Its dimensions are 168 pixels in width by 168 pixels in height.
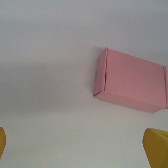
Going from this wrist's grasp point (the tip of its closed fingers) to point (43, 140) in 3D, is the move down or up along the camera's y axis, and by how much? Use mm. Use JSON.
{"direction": "down", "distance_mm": 64}

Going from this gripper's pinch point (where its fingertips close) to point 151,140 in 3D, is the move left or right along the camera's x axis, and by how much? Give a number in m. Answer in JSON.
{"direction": "right", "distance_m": 0.047}

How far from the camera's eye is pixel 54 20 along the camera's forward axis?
0.32 metres

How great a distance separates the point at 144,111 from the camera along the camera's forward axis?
0.32 meters

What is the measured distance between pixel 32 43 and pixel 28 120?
0.16 m

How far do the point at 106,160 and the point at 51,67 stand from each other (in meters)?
0.21

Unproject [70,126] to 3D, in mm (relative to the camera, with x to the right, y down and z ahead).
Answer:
(-26, 80, 257)

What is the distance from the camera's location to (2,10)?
0.950 feet

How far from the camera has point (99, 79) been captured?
28.0cm

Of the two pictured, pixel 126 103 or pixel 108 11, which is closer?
pixel 126 103

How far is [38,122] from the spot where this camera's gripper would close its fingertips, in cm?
17.1

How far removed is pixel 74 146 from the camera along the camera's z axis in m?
0.25

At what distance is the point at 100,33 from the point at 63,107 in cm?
21.5

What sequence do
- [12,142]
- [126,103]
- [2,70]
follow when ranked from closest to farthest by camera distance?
[12,142], [2,70], [126,103]

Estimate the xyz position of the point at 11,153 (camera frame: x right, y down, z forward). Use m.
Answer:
(-0.118, 0.113, 0.213)

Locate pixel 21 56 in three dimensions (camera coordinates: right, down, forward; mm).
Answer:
(-128, -55, 270)

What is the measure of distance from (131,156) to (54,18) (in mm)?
349

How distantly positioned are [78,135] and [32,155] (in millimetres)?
87

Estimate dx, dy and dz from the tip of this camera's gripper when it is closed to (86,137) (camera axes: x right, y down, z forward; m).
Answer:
(0.010, 0.067, 0.167)

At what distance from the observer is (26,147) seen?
8.77 inches

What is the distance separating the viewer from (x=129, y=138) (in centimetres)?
28.6

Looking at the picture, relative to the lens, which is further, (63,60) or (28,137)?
(63,60)

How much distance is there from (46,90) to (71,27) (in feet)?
0.56

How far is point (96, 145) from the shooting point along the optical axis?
0.26 metres

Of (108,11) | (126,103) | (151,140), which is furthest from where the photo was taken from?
(108,11)

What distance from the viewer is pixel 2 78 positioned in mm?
245

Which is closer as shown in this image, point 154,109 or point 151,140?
point 151,140
